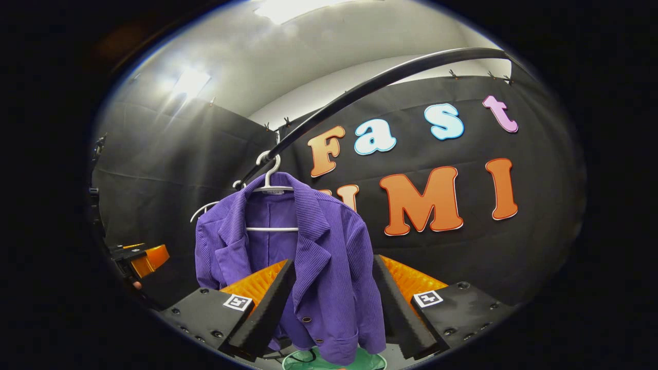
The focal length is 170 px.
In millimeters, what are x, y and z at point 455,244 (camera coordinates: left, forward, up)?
(-572, 556, -288)

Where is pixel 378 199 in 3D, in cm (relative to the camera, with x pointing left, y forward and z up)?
(-25.4, 84.1, -6.4)

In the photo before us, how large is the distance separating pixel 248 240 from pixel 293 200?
162 millimetres

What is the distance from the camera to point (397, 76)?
123 mm

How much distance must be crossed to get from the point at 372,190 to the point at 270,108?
2.426 metres

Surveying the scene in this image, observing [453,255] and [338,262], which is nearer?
[338,262]

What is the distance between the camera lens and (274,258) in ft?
1.185

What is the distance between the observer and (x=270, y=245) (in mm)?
372

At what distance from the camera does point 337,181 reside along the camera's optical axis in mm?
1022

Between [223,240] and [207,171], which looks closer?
[223,240]

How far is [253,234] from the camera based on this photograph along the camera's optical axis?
0.369 meters

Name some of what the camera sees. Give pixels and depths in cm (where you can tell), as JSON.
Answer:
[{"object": "empty white hanger", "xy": [205, 208]}, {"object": "black rail", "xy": [370, 90], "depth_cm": 15.2}, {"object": "purple corduroy jacket", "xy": [329, 257], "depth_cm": 30.7}]

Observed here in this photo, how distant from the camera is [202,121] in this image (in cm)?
70.1

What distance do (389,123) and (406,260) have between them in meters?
0.872

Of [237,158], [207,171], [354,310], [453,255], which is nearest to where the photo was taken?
[354,310]

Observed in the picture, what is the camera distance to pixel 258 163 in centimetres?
39.2

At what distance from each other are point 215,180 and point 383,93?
49.08 inches

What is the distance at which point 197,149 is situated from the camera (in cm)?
67.2
